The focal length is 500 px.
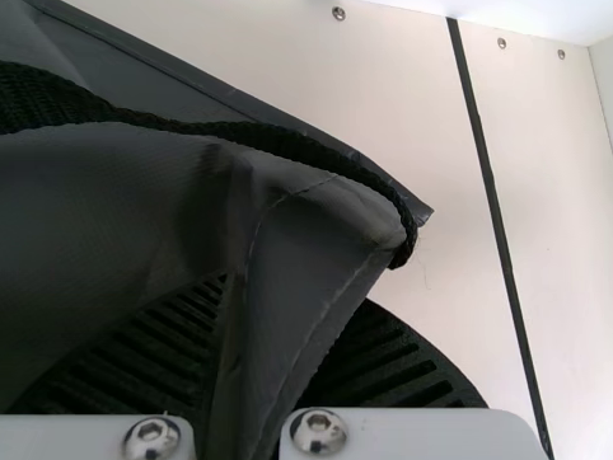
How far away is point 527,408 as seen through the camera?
20.53 inches

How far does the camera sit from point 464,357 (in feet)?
1.59

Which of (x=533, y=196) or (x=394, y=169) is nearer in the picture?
(x=394, y=169)

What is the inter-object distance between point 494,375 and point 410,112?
0.28 metres

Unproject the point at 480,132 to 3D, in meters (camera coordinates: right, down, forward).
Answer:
(0.194, -0.109, 0.559)

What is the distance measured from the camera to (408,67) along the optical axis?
1.688 ft

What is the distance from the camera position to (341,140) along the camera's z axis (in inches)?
17.62

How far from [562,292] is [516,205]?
4.88 inches

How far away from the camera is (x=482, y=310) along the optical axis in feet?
1.67

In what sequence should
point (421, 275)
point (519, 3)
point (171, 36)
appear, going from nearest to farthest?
point (171, 36) → point (421, 275) → point (519, 3)

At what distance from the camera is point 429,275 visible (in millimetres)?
478

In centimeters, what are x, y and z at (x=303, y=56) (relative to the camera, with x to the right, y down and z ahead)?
(-0.3, -15.3, 44.1)

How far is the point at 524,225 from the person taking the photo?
0.57 m

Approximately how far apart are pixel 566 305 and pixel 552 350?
63mm

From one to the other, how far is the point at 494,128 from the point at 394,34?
0.16m

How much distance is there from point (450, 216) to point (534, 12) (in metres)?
0.29

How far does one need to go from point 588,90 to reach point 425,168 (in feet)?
1.25

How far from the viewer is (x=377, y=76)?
48.7 centimetres

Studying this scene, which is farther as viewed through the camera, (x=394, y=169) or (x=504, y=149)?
(x=504, y=149)

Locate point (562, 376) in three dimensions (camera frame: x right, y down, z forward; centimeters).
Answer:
(29.3, 16.8, 56.5)

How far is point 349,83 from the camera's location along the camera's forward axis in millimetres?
465

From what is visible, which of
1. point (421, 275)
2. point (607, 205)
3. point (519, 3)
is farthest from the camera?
point (607, 205)

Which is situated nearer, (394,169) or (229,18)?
(229,18)
